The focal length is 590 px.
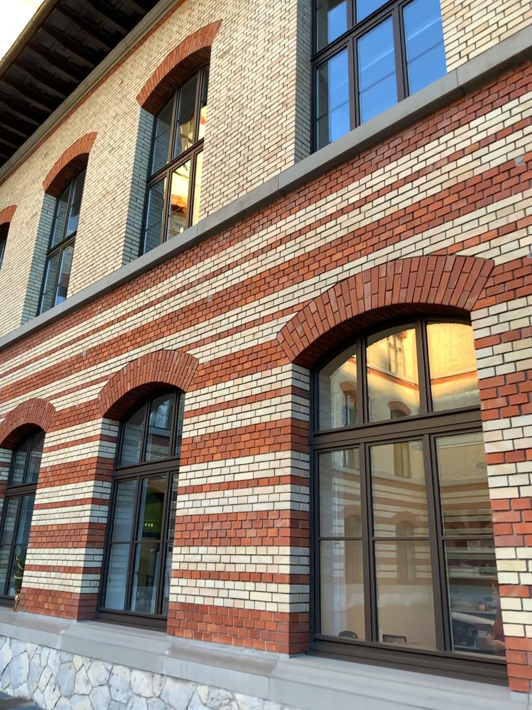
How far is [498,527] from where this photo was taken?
3555mm

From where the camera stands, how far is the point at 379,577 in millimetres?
4438

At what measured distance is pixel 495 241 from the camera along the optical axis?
4098mm

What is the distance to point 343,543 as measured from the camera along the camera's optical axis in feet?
15.3

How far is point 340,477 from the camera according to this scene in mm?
4863

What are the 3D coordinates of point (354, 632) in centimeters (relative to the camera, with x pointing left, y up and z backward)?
(-67, -211, -436)

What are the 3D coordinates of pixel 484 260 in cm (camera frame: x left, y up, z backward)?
(-155, 61, -413)

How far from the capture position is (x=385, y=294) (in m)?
4.72

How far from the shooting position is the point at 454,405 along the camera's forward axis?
4277 mm

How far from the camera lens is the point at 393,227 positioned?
4.82 metres

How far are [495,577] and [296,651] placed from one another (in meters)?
1.73

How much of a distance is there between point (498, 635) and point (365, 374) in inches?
84.2

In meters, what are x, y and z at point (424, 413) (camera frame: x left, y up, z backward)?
(-1.19, -0.49, -4.41)

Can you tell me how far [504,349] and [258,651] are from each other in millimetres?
2925

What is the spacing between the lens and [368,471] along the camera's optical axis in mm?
4727
